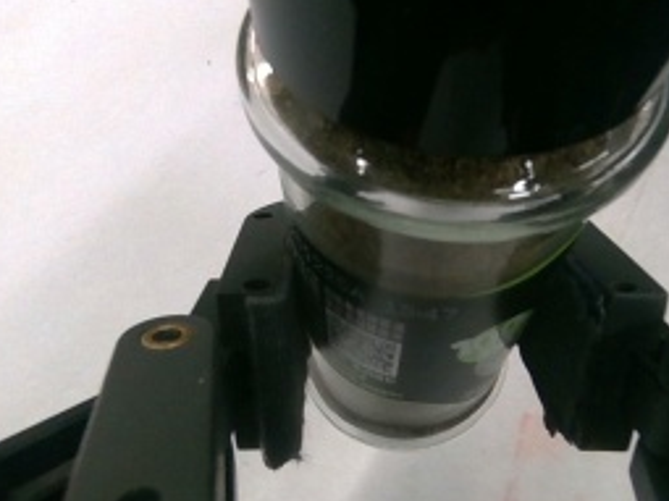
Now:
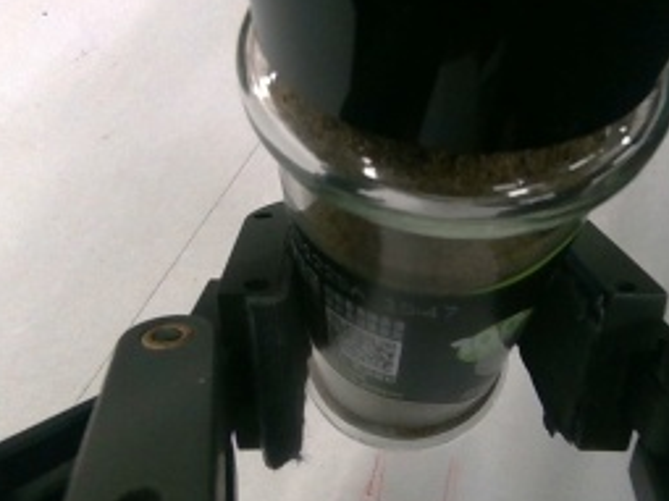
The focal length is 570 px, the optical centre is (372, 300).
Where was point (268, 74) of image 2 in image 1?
on the gripper
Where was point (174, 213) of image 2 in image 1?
hidden
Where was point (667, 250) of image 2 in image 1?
out of view
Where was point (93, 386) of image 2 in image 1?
hidden
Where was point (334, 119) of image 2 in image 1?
on the gripper
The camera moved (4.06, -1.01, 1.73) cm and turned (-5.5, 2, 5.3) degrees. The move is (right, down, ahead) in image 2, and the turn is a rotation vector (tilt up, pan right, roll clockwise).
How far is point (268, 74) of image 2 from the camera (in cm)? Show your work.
Same point in image 1: it moves with the camera, so can't triangulate
Estimated depth ~ 6.7 cm
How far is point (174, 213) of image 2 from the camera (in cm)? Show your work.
Same point in image 1: hidden, so can't triangulate
Estimated depth ~ 20.4 cm
